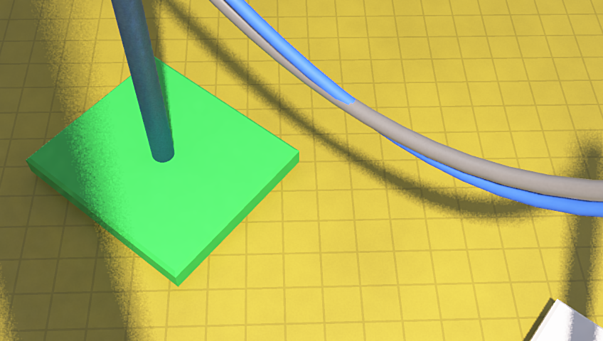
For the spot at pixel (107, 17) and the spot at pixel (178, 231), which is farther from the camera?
the spot at pixel (107, 17)
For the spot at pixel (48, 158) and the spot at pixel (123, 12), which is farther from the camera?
the spot at pixel (48, 158)
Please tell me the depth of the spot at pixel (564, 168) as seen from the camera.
41.5 cm
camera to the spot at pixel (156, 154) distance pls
38.7 cm
